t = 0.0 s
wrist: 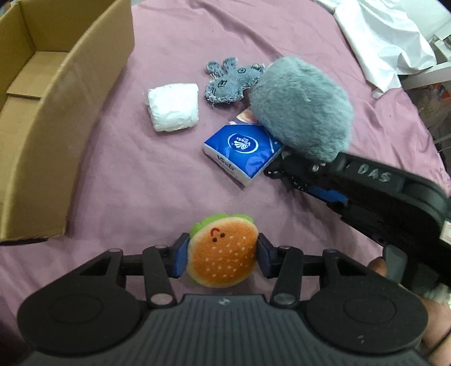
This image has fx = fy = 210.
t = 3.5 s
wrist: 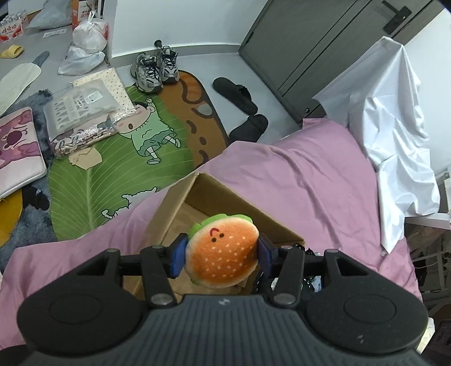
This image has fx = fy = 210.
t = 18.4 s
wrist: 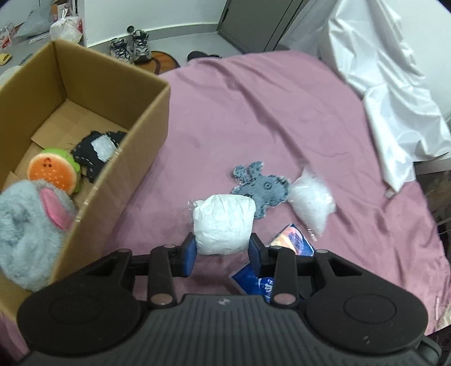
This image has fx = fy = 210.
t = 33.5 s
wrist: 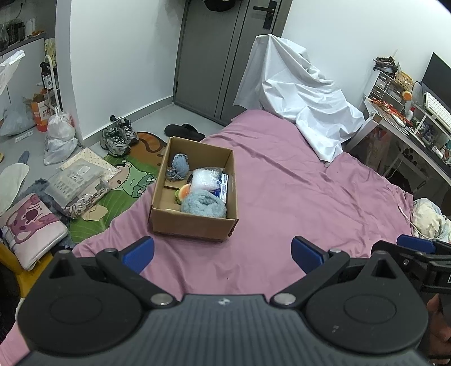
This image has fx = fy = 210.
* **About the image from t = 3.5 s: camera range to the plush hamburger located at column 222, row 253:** 12.1 centimeters.
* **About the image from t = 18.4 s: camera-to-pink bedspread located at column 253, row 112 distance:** 26.7 centimeters.
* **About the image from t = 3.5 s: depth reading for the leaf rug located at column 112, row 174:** 66.8 centimeters.
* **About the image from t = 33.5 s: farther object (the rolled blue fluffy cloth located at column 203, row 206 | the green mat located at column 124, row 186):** The green mat.
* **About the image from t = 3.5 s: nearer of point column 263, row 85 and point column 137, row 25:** Point column 137, row 25.
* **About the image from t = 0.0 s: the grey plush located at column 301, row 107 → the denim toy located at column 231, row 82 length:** 7.8 centimeters.
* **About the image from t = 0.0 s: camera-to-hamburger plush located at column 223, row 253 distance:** 12.1 centimeters.
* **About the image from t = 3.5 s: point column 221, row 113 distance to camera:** 96.8 centimeters.
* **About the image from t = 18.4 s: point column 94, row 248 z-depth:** 12.8 centimeters.
